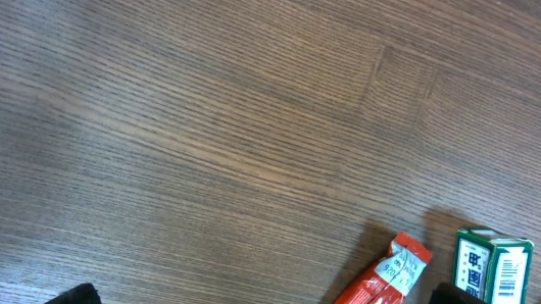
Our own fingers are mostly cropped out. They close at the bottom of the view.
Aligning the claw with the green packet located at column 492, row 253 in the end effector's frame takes 12.8 cm right and 4.5 cm down.
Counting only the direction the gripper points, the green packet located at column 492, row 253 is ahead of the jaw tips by 7.9 cm.
